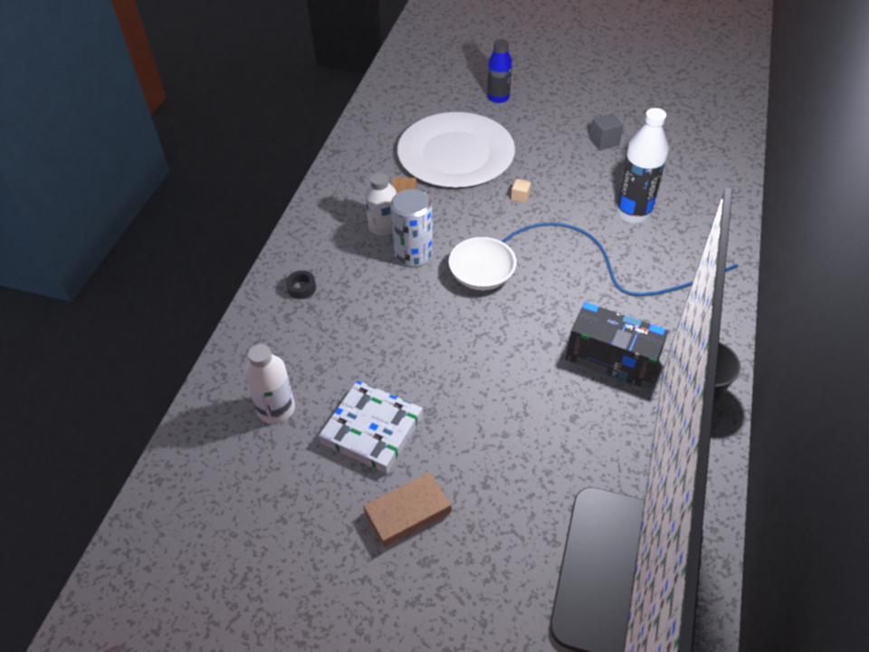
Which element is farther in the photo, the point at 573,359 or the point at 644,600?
the point at 573,359

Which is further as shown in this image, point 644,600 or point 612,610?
point 612,610

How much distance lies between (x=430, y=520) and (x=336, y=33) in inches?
103.26

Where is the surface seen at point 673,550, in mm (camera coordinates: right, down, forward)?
(203, 190, 691)

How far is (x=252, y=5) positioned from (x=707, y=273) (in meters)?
3.37

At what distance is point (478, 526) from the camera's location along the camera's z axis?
1084mm

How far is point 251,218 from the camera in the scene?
2820 millimetres

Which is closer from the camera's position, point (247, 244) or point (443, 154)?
point (443, 154)

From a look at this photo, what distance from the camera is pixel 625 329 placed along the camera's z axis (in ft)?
3.93

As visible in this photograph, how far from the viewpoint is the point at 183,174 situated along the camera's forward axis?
2974 millimetres

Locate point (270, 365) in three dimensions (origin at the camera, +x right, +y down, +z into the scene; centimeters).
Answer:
(-22.5, 5.4, 111.4)

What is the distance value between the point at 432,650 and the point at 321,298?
0.60 metres

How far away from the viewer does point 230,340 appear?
1291 mm

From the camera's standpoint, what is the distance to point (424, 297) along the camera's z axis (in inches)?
52.82

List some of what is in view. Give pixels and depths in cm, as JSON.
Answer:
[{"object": "bottle", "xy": [643, 169], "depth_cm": 135.3}]

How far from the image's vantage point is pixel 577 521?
107.6 cm

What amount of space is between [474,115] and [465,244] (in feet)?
1.24

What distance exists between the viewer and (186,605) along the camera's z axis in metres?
1.02
